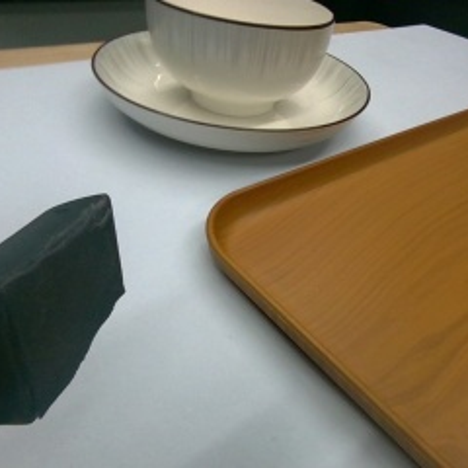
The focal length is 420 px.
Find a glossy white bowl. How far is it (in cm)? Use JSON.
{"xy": [242, 47], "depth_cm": 22.1}
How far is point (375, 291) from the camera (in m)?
0.179
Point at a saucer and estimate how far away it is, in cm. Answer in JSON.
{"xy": [233, 131], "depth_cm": 21.6}
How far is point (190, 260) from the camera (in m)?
0.180
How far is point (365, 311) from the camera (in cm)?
17.0
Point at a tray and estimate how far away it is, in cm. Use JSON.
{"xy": [357, 242], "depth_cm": 20.3}
